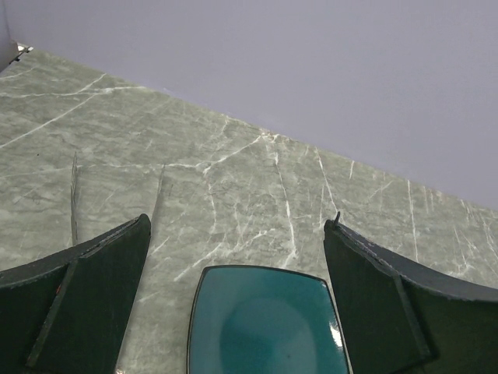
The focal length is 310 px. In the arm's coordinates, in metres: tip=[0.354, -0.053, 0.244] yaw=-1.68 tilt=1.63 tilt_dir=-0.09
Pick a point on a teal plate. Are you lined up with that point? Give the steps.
Teal plate: pixel (261, 319)
Going straight down, the gripper lands at: (156, 348)
Offset right in the picture ≈ 0.108 m
Offset up in the picture ≈ 0.038 m
Picture right, in the arm's axes = (cos(yaw), sin(yaw)) = (cos(-1.68), sin(-1.68)) = (-0.109, -0.994)
Picture up, in the arm's axes = (-sin(yaw), cos(yaw)) = (0.994, -0.109)
Move = offset right × picture right + offset up × picture up = 0.108 × (-0.109, -0.994) + 0.038 × (0.994, -0.109) = (0.026, -0.111) m
Target = tip + move = (0.354, -0.053) + (0.026, -0.111) = (0.380, -0.164) m
Length of the move = √(0.026² + (-0.111)²) = 0.114 m
Lined up (within 0.02 m)? 0.114 ≥ 0.02, so no
